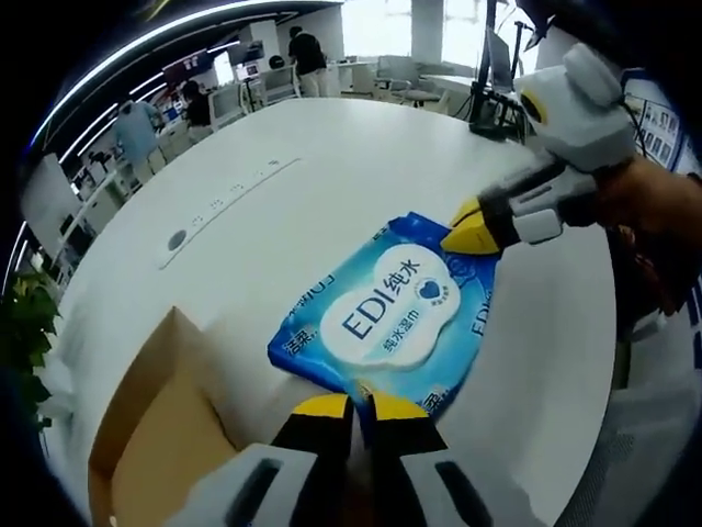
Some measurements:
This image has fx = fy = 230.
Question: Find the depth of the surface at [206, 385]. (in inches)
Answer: About 6in.

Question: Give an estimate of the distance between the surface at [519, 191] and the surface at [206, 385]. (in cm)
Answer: Just about 30cm.

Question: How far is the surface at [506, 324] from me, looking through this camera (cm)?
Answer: 18cm, roughly.

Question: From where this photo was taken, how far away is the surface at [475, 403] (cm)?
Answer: About 15cm.

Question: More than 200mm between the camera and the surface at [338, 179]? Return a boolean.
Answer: True

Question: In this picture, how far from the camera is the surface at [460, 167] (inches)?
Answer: Roughly 13in.

